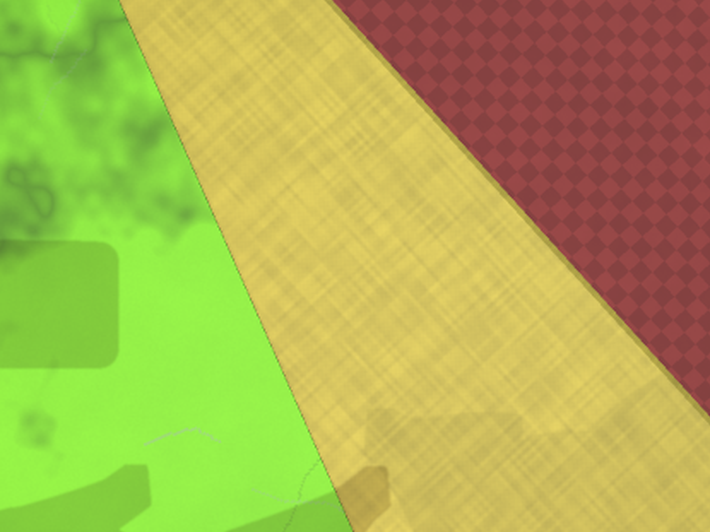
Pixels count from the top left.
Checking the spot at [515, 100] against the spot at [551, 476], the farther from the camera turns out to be the spot at [515, 100].
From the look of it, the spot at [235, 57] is 11 inches from the camera.
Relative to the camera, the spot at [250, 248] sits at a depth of 11 inches.
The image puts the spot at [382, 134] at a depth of 11 inches.
